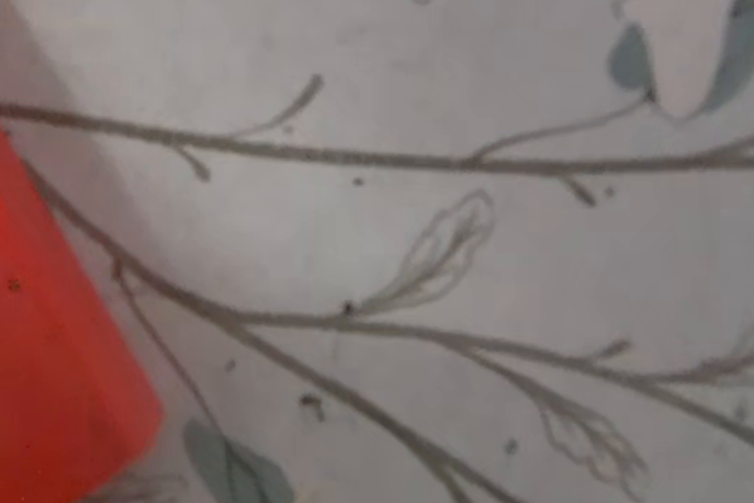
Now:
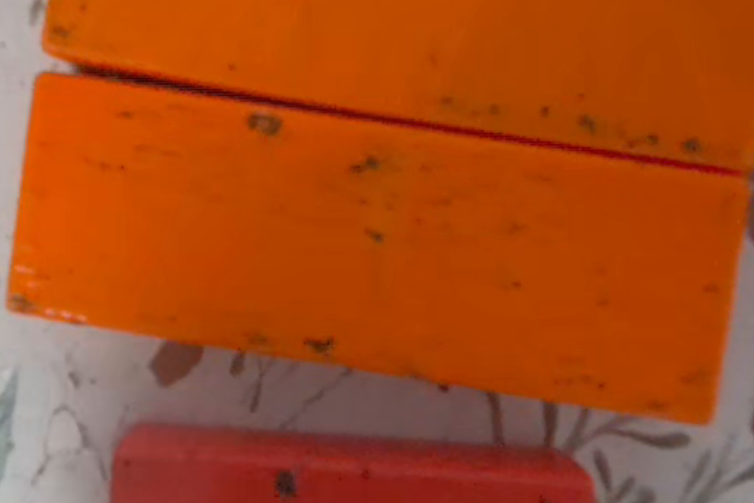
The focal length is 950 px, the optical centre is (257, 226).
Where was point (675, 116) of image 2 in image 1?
out of view
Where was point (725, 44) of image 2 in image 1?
out of view
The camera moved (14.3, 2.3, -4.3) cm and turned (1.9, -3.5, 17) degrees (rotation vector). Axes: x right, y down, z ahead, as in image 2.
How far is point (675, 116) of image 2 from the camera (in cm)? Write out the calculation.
In image 1: out of view, so can't triangulate
Depth by eye ~ 11.5 cm
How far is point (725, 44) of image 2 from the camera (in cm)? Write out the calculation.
In image 1: out of view, so can't triangulate
Depth by eye ~ 11.5 cm
